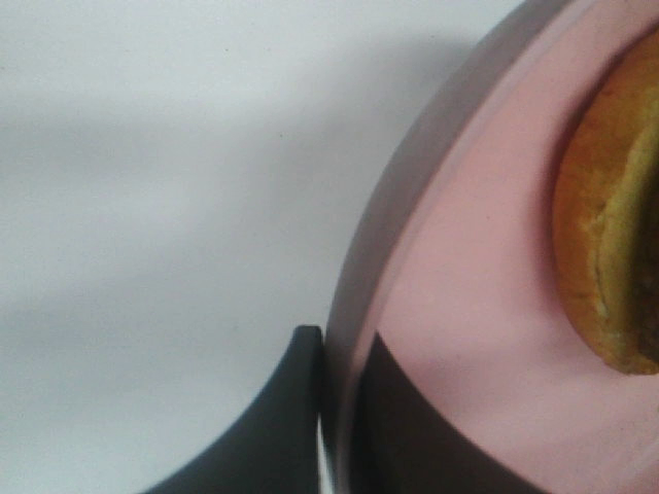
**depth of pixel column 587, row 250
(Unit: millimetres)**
The camera is 118 millimetres from pixel column 587, row 250.

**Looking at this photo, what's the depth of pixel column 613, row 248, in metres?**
Approximately 0.116 metres.

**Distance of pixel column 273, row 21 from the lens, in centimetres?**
Its depth is about 20.8 centimetres.

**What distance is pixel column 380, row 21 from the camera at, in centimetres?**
I'd say 23.0 centimetres.

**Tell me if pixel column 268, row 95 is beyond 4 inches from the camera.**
Yes.

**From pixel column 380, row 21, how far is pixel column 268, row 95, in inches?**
Straight line: 2.4 inches.

